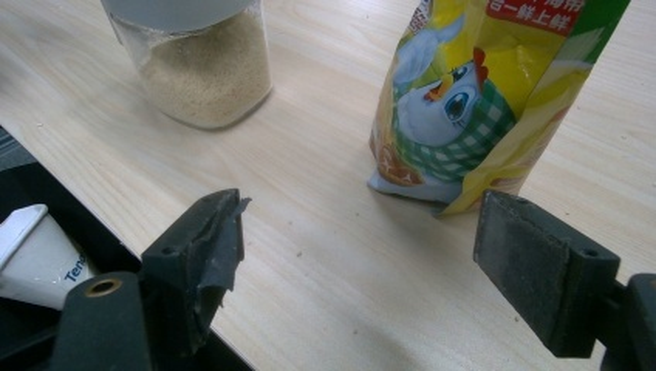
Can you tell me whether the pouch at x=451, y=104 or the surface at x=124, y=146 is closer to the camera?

The pouch at x=451, y=104.

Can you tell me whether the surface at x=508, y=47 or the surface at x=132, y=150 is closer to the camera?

The surface at x=508, y=47.

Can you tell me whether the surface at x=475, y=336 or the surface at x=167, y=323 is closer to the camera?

The surface at x=167, y=323.

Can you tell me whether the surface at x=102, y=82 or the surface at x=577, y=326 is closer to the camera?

The surface at x=577, y=326.

